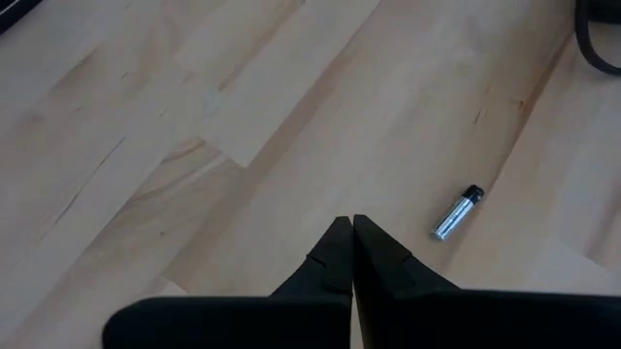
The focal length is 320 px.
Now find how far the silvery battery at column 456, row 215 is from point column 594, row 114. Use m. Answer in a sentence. A straight line from point column 594, row 114 to the silvery battery at column 456, row 215 would be 0.14 m long.
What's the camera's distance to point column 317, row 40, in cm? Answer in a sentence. Point column 317, row 40 has a depth from the camera of 23 cm.
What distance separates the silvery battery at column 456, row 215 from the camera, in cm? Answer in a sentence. In camera coordinates, the silvery battery at column 456, row 215 has a depth of 20 cm.
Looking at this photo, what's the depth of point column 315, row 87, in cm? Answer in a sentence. From the viewpoint of this photo, point column 315, row 87 is 22 cm away.
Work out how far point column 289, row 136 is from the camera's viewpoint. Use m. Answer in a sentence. Point column 289, row 136 has a depth from the camera of 0.21 m.
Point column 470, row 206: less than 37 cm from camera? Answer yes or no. yes
